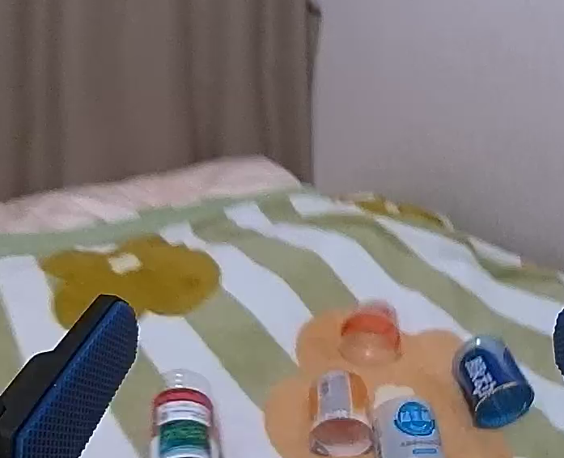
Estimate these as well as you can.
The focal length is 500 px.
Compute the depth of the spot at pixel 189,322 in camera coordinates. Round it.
61 cm, roughly.
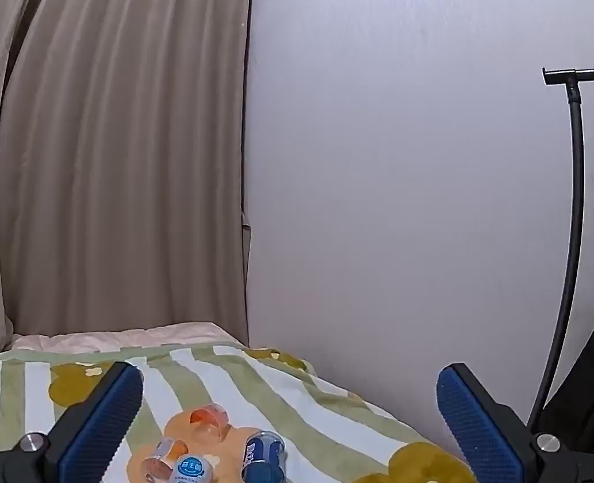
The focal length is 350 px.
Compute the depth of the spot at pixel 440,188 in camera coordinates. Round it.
73 cm, roughly.
